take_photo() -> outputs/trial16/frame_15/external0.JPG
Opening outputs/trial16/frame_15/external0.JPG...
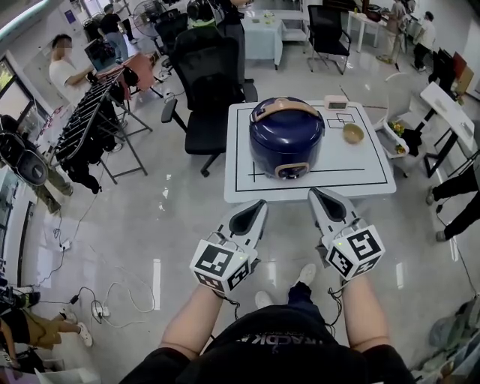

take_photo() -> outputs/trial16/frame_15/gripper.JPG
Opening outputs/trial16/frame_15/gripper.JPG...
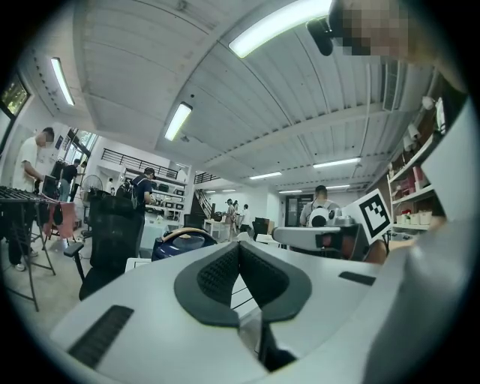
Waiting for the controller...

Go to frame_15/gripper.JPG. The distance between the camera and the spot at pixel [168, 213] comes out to 5.8 m.
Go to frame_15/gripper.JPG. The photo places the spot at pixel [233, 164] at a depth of 3.9 m.
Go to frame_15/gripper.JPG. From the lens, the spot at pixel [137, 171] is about 2.4 m away.
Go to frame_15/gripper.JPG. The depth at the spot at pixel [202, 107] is 1.7 m.
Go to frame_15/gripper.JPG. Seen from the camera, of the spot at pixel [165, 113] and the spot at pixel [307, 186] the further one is the spot at pixel [307, 186].
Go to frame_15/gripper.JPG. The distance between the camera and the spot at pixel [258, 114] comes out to 1.8 m.
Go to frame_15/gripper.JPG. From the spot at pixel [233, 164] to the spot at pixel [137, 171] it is 2.9 m.
